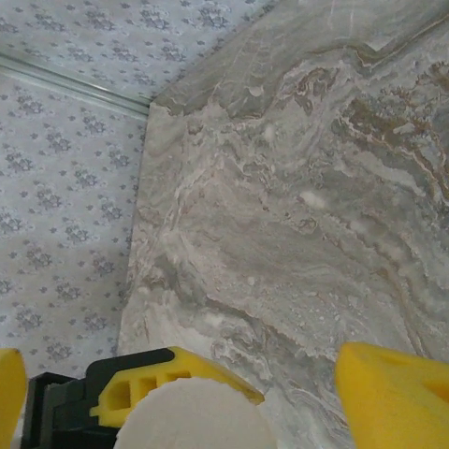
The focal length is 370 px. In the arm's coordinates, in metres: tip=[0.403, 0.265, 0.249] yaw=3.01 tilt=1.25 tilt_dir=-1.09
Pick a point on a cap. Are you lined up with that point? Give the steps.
Cap: pixel (194, 422)
Spot straight below the gripper: (201, 363)
Error right in the picture ≈ 0.000 m
Error up in the picture ≈ -0.013 m
Picture right, in the arm's axes = (cos(yaw), sin(yaw)) = (cos(3.01), sin(3.01)) = (-0.991, 0.131)
Picture up, in the arm's axes = (-sin(yaw), cos(yaw)) = (-0.131, -0.991)
Move = error right · picture right + error up · picture up = 0.000 · (-0.991, 0.131) + (-0.013) · (-0.131, -0.991) = (0.002, 0.013) m
New position = tip + move = (0.403, 0.265) + (0.002, 0.013) = (0.405, 0.278) m
Distance to move = √(0.002² + 0.013²) = 0.013 m
Lined up (within 0.02 m)? 0.013 < 0.02, so yes
